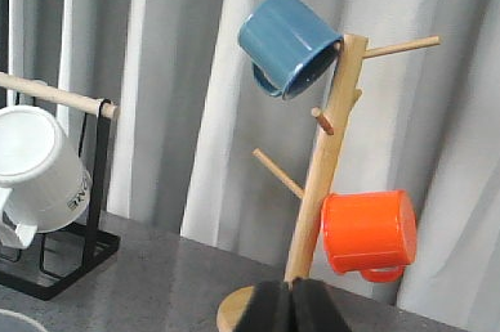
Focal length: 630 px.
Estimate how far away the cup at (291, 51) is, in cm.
56.2
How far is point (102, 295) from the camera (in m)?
0.613
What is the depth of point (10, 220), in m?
0.559
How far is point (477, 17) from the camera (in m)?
0.634
